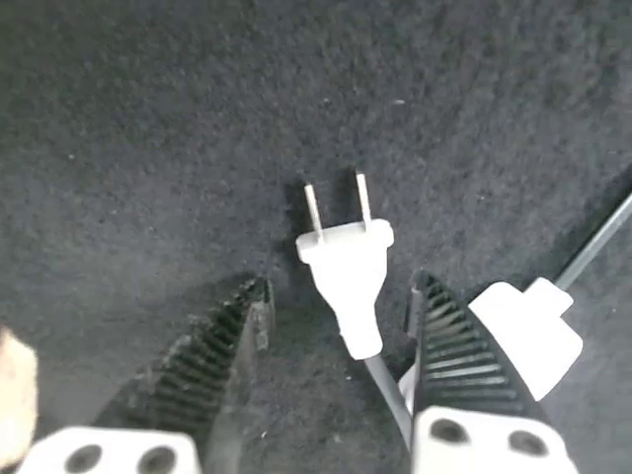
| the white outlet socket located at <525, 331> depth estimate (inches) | 5.2 |
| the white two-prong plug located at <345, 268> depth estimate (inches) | 4.6 |
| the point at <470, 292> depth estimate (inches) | 5.6 |
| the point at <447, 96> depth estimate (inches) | 4.4 |
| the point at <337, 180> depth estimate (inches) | 4.6 |
